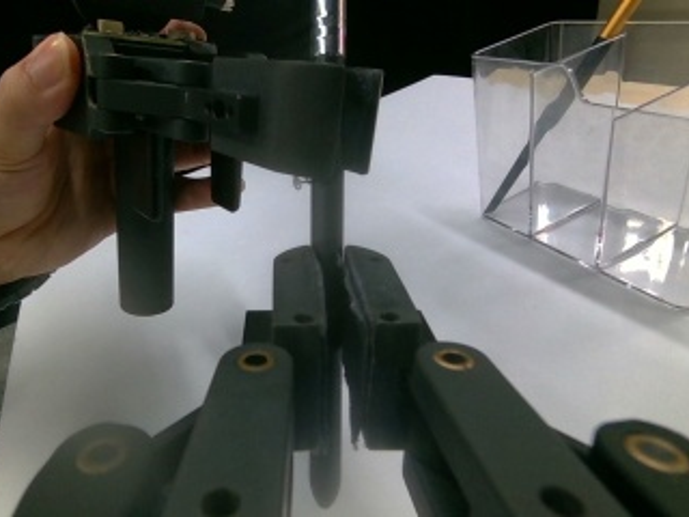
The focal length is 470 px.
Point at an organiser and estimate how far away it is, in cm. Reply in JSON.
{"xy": [610, 117], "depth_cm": 18.8}
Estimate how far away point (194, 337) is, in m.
0.273
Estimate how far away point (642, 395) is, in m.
0.174
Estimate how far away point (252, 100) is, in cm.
10.0
